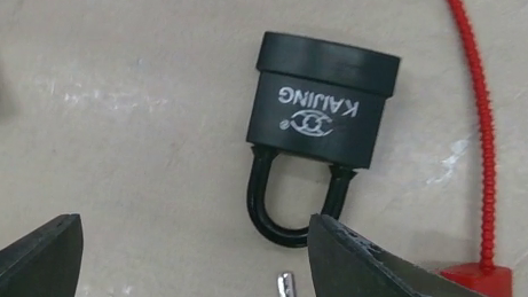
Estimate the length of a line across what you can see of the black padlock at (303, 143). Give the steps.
Real span ≈ 5.1 cm
Opposite edges: (248, 132), (371, 157)
Apparent span = √((371 − 248)² + (157 − 132)²) = 126 px
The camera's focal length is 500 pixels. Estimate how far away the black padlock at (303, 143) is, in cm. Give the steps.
Depth = focal length × real span ÷ apparent span = 500 × 5.1 ÷ 126 = 20.2 cm
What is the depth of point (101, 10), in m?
0.246
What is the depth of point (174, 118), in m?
0.238
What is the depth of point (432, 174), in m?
0.217
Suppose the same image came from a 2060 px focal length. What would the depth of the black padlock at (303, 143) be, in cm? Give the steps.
Depth = focal length × real span ÷ apparent span = 2060 × 5.1 ÷ 126 = 83.4 cm
